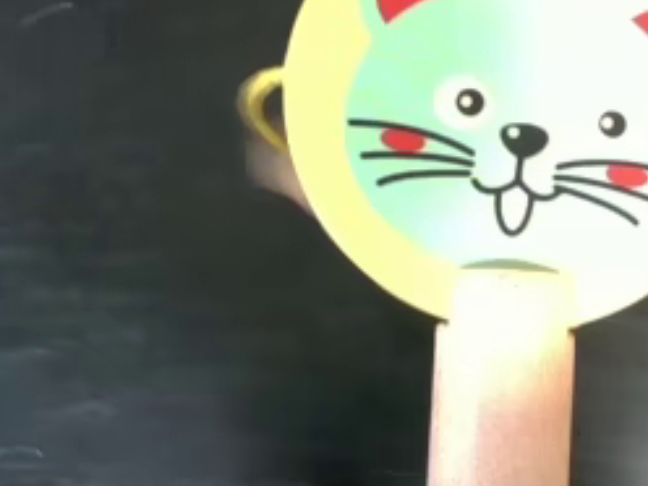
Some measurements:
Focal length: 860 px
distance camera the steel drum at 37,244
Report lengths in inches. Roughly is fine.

Not in this picture

From the camera's point of view, is the rattle drum at 518,97 more than 6 inches away? True or false?

False

